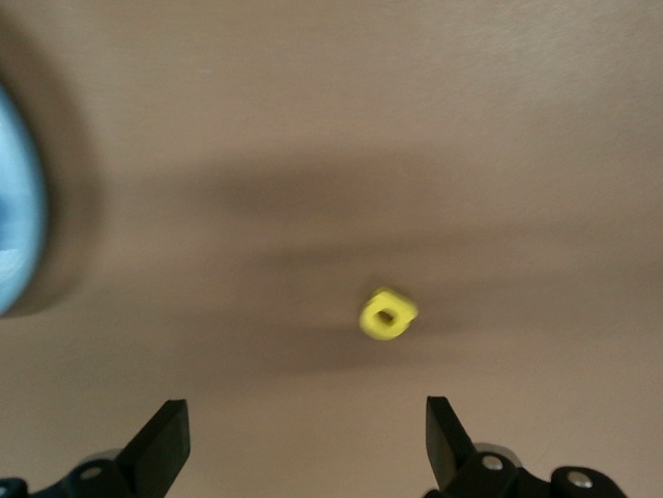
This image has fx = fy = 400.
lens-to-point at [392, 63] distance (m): 0.18
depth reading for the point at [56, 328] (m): 0.25
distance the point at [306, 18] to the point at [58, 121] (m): 0.14
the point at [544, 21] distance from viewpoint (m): 0.17
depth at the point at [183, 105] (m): 0.20
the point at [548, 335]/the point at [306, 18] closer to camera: point at [306, 18]
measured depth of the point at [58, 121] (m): 0.20
